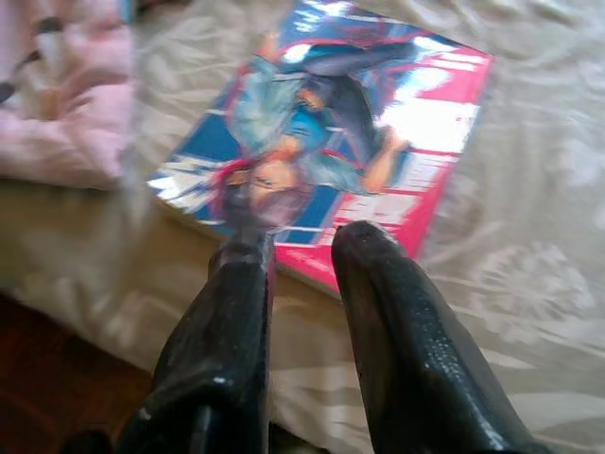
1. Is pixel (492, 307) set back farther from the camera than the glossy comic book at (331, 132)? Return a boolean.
False
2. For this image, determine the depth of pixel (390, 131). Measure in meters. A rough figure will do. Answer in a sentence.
The camera sees pixel (390, 131) at a depth of 0.24 meters.
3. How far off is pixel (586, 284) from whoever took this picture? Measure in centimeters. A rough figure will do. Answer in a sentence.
From the viewpoint of this photo, pixel (586, 284) is 21 centimeters away.
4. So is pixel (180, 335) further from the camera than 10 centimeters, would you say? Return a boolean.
False
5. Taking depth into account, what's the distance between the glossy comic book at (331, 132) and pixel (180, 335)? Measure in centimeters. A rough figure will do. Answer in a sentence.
Measured point to point, the glossy comic book at (331, 132) and pixel (180, 335) are 19 centimeters apart.
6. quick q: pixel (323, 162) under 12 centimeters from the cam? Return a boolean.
False
